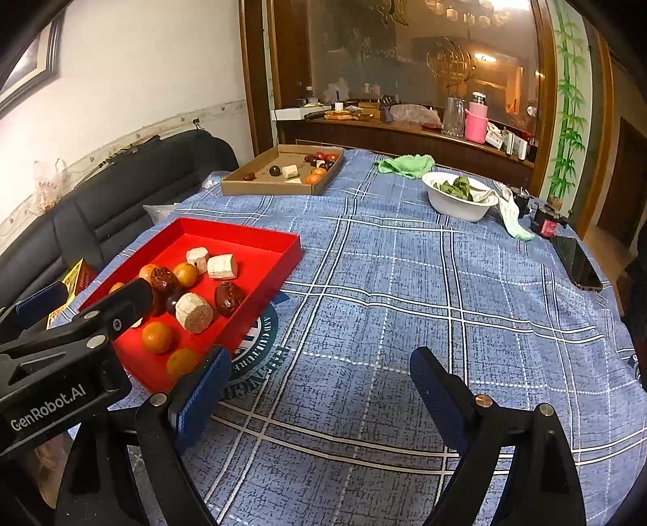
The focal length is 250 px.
<question>distance from camera to the tray at column 243, row 236? Measure in m.</question>
<answer>Approx. 0.328 metres</answer>
